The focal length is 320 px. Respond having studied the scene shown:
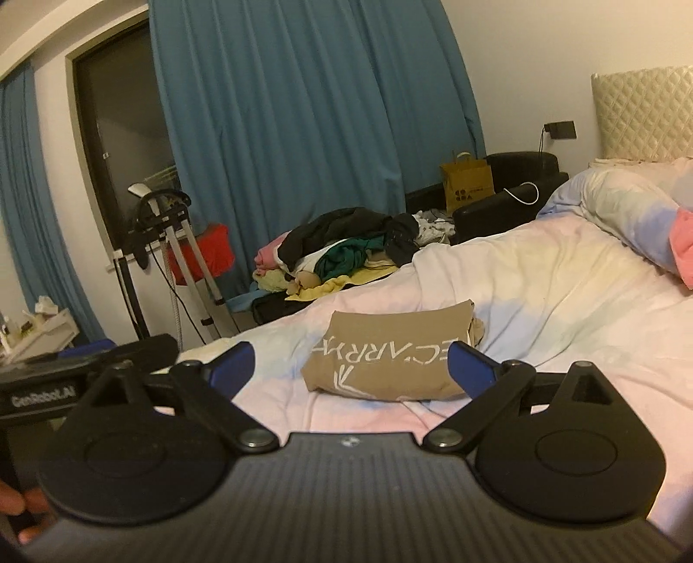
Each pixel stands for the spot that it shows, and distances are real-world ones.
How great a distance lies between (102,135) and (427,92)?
2023mm

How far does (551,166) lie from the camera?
1346 millimetres

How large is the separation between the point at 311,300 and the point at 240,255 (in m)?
0.594

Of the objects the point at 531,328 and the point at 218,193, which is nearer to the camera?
the point at 531,328

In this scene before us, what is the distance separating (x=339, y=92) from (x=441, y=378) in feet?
5.242

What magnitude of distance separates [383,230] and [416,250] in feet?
0.574

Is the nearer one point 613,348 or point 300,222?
point 613,348

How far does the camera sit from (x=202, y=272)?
130.5cm

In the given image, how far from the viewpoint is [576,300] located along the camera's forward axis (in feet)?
1.531

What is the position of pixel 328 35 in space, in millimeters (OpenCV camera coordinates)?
(-131, -1299, 1433)

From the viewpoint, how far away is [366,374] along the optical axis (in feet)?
1.351

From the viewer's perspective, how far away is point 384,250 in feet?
4.522

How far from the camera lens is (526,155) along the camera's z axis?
1460 millimetres

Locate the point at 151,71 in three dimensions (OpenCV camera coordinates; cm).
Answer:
(-122.5, -121.8, 139.7)

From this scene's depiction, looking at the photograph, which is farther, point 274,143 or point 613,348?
point 274,143

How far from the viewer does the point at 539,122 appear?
136.1cm

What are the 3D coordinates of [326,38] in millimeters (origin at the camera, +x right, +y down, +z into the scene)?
(-142, -1278, 1434)

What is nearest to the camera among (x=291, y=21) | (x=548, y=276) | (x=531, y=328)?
(x=531, y=328)

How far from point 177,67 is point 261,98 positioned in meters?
0.514

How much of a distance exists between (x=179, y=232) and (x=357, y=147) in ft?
3.280

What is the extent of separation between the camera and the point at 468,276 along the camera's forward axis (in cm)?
63.8

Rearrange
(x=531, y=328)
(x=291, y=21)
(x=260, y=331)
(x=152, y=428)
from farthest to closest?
(x=291, y=21) → (x=260, y=331) → (x=531, y=328) → (x=152, y=428)

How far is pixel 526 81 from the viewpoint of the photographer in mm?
1292
